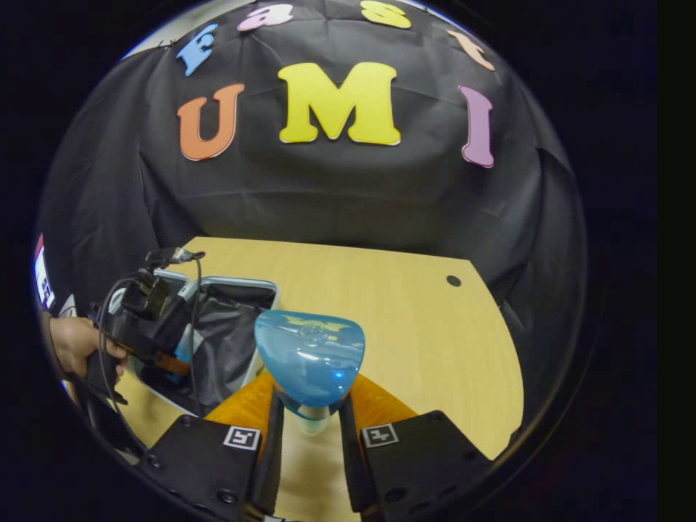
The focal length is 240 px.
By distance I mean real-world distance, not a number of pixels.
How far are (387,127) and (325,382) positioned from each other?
2.175ft

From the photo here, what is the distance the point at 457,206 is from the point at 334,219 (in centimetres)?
39.5

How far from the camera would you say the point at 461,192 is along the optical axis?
0.617 meters

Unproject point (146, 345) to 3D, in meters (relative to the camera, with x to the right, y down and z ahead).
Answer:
(-0.245, 0.122, 0.183)

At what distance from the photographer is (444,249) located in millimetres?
728

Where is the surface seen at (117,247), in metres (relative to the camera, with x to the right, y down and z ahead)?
(-0.928, -0.072, 0.569)

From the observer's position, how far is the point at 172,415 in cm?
22.5

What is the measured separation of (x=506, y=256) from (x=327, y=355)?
0.895 m

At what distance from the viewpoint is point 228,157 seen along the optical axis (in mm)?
619

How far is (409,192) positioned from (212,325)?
636 millimetres

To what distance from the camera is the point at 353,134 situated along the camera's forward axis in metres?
0.547

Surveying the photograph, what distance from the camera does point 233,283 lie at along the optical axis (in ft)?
1.428

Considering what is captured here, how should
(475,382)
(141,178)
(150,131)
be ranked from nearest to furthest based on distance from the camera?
(475,382), (150,131), (141,178)

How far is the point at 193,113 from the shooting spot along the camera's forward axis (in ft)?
1.718

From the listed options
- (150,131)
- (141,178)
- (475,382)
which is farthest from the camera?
(141,178)

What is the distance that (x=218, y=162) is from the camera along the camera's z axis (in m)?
0.632

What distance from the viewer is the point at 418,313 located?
490mm

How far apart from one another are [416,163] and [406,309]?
1.458 feet

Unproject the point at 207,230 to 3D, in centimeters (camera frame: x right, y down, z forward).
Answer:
(-55.5, -14.2, 78.4)

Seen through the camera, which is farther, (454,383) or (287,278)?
(287,278)

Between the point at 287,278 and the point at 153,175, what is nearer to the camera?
the point at 287,278

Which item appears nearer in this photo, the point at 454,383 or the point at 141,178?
the point at 454,383

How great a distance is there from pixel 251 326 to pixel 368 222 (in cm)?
48.1
